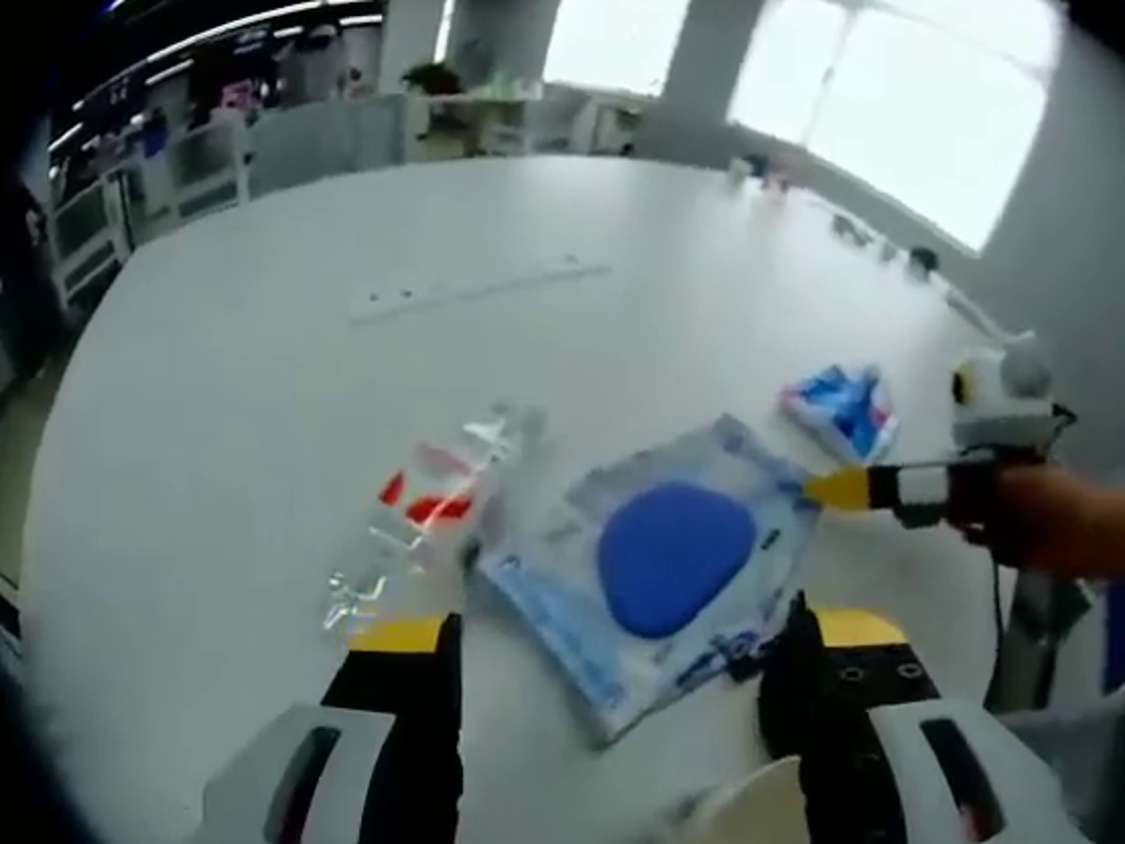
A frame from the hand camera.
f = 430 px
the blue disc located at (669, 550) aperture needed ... 7 cm.
